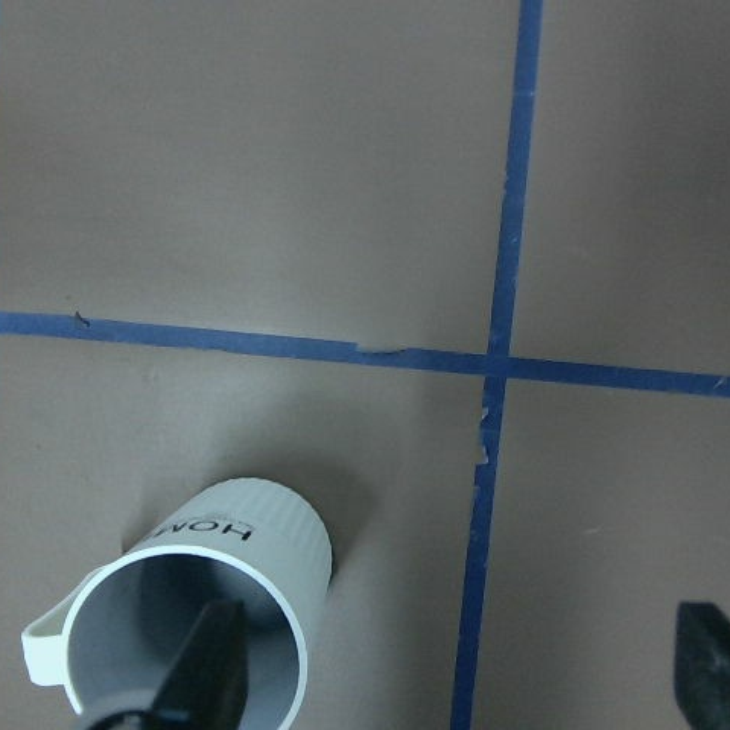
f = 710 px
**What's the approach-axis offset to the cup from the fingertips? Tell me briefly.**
0.091 m along the approach axis.

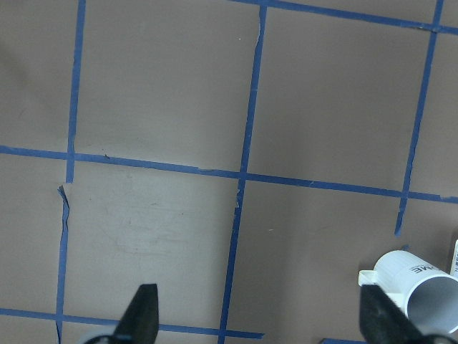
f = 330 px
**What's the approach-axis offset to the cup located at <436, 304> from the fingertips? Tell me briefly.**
0.273 m along the approach axis.

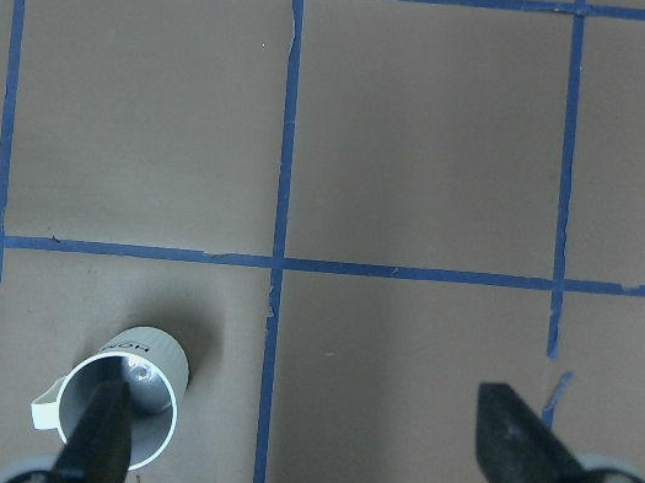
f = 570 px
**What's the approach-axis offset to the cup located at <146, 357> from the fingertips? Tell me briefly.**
0.229 m along the approach axis.

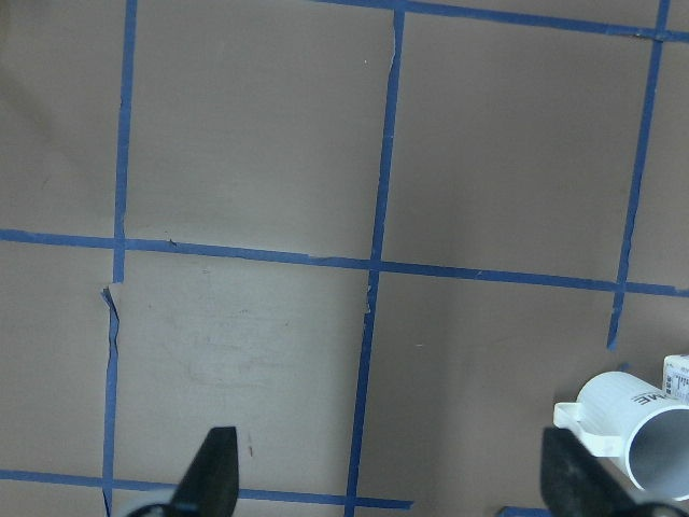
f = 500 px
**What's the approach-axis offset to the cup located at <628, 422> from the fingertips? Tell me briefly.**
0.238 m along the approach axis.

